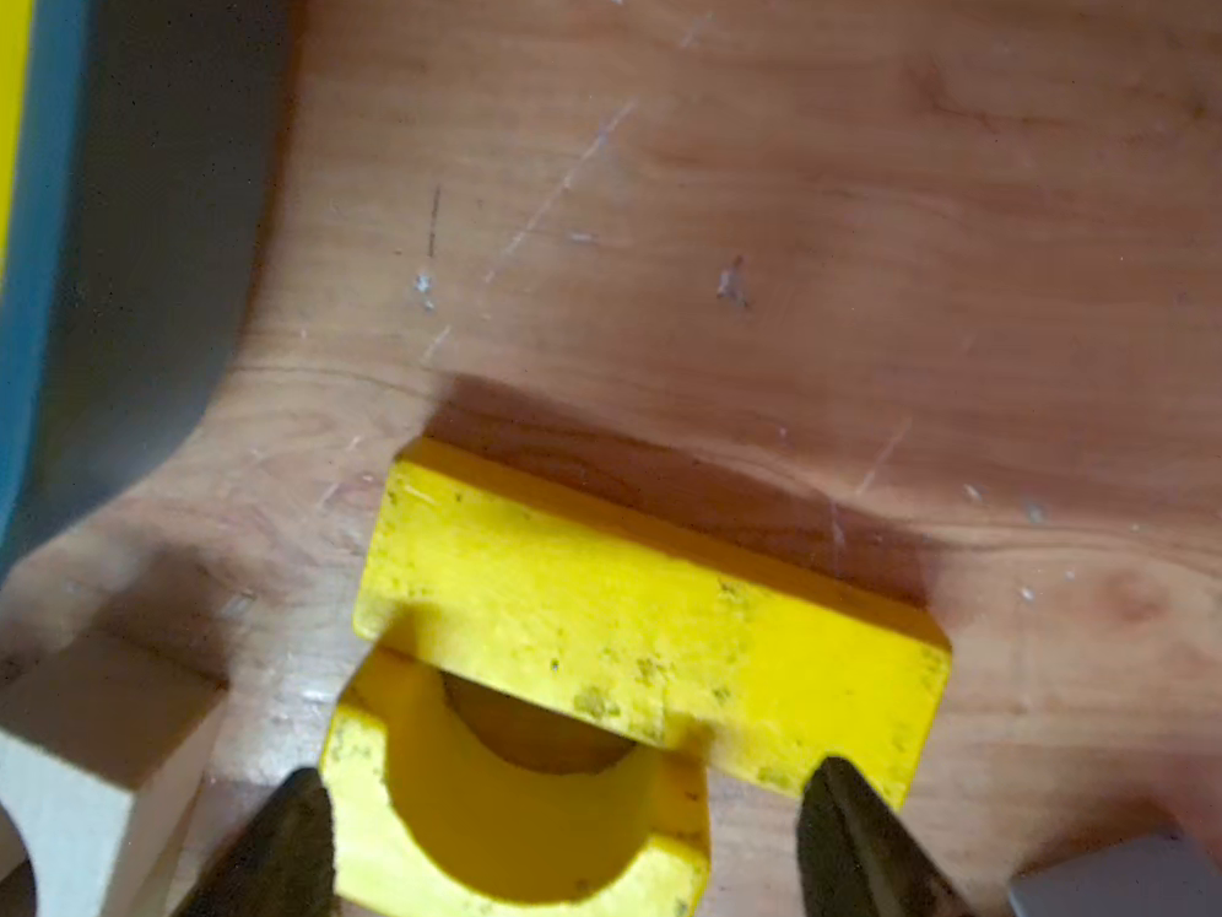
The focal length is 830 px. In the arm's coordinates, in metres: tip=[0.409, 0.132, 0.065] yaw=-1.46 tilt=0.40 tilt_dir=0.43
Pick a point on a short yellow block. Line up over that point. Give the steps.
Short yellow block: at (562, 598)
Spot straight below the gripper: (611, 669)
Offset right in the picture ≈ -0.008 m
Offset up in the picture ≈ 0.011 m
Picture right, in the arm's axes = (cos(yaw), sin(yaw)) = (cos(-1.46), sin(-1.46)) = (0.111, -0.994)
Picture up, in the arm's axes = (-sin(yaw), cos(yaw)) = (0.994, 0.111)
Move = offset right × picture right + offset up × picture up = -0.008 × (0.111, -0.994) + 0.011 × (0.994, 0.111) = (0.010, 0.009) m
Goal = tip + move = (0.409, 0.132) + (0.010, 0.009) = (0.419, 0.141) m
Length of the move = √(0.010² + 0.009²) = 0.013 m
Lined up to begin with (within 0.02 m)? 0.013 < 0.02, so yes
